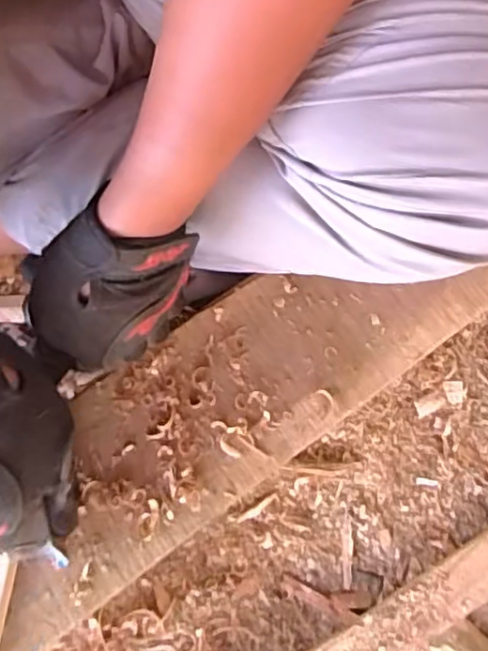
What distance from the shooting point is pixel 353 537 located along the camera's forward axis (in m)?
0.499

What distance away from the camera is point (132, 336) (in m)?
0.406

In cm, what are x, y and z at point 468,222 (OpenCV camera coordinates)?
(12.1, -5.5, 33.0)

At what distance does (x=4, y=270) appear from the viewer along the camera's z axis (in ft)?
1.734

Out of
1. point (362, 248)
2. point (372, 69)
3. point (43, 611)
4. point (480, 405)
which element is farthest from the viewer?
point (480, 405)

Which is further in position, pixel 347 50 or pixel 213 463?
pixel 213 463

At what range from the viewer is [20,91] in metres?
0.398

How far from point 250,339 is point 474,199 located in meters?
0.192

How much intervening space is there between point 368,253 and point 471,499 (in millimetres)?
234

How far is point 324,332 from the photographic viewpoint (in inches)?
17.71

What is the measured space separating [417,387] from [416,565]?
128 millimetres

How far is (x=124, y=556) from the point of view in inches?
17.15

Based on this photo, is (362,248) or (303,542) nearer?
(362,248)

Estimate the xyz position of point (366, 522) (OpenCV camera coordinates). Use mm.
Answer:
(93, 145, 497)

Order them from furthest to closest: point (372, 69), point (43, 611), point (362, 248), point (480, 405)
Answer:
point (480, 405), point (43, 611), point (362, 248), point (372, 69)

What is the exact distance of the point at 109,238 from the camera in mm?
352

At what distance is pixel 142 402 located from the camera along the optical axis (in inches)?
17.82

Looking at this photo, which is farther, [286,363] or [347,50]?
[286,363]

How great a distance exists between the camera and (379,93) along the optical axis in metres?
0.318

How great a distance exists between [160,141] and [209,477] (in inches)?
8.81

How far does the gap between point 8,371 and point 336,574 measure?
28.4 cm

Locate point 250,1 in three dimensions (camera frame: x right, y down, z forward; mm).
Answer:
(2, -153, 286)

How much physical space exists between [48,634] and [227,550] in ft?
0.436
